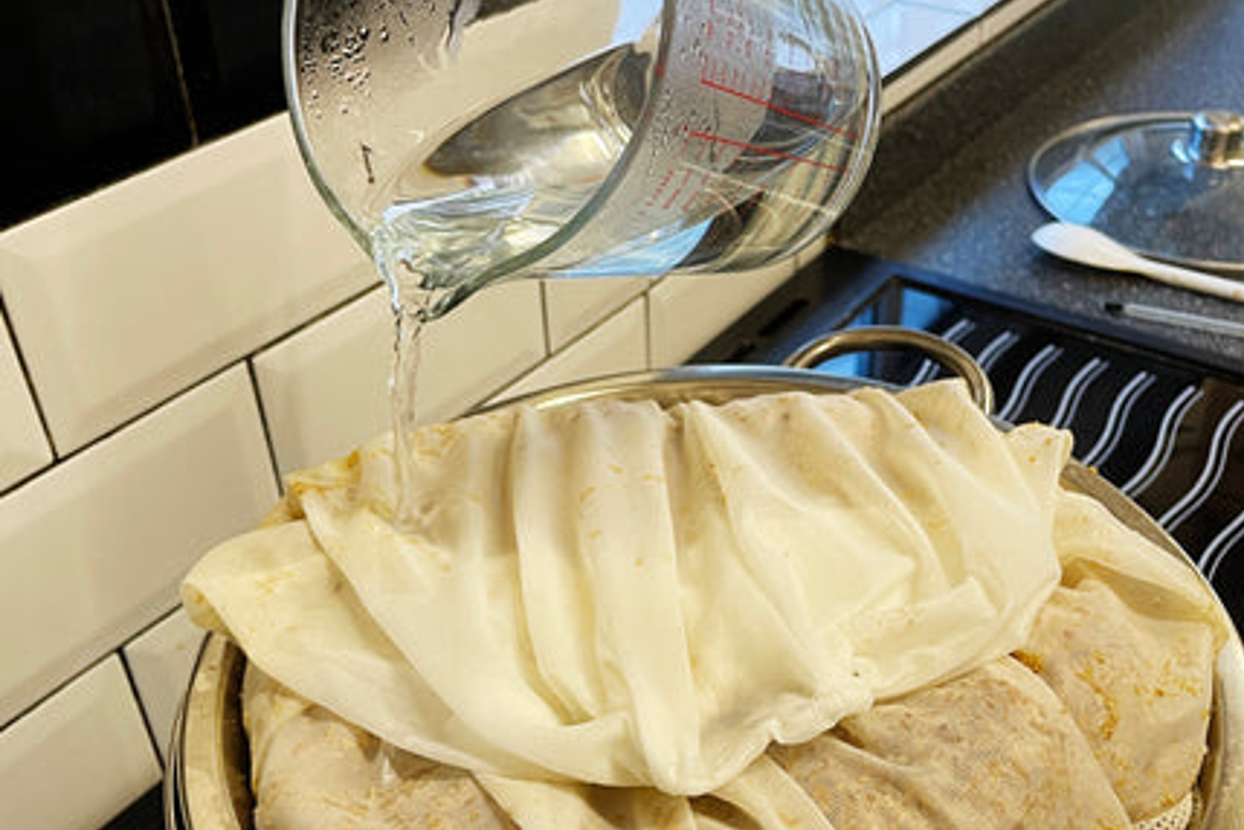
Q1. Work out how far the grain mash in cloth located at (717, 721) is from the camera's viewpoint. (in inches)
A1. 26.5 in

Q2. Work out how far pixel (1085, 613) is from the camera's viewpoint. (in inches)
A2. 28.8 in

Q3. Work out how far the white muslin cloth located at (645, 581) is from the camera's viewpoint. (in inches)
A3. 27.1 in

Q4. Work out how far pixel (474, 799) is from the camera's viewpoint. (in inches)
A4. 26.3 in

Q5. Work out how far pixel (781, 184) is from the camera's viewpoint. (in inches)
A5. 29.3 in

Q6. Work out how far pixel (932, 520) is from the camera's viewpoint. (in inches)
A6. 28.8 in

